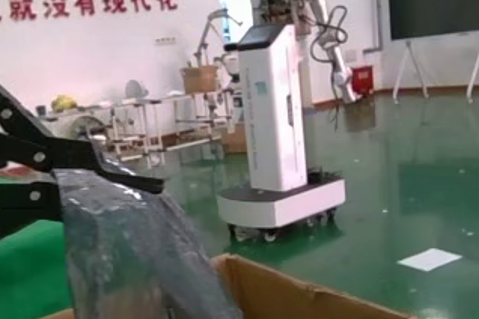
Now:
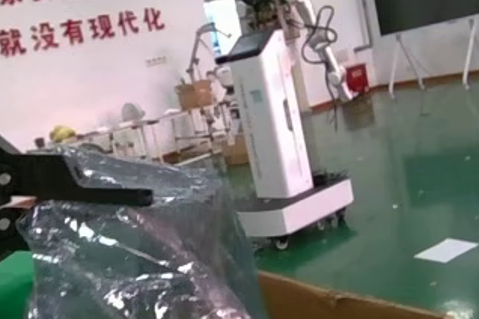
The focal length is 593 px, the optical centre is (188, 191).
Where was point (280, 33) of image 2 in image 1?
[291, 28]
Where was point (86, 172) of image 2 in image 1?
[108, 158]
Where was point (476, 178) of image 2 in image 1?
[468, 191]
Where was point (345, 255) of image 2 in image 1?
[331, 253]
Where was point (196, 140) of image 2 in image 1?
[196, 124]
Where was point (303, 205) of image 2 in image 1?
[295, 200]
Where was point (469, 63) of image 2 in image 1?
[475, 77]
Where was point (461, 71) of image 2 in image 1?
[466, 84]
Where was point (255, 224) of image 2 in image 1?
[245, 214]
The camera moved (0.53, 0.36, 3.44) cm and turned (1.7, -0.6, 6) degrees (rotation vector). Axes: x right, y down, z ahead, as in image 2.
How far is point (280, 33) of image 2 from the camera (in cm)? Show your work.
Same point in image 1: (291, 28)
Lens distortion: small
Without the rotation = (291, 28) rotated by (-1.7, 0.6, -6) degrees = (280, 36)
Parallax in y = 36 − 33 = 3 px, too small to triangulate
Depth ≈ 316.6 cm
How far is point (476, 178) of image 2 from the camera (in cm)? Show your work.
Same point in image 1: (468, 191)
Lens distortion: small
Without the rotation = (468, 191) rotated by (-1.7, 0.6, -6) degrees = (475, 179)
Parallax in x = 475 − 476 = -1 px, too small to triangulate
Depth ≈ 355.4 cm
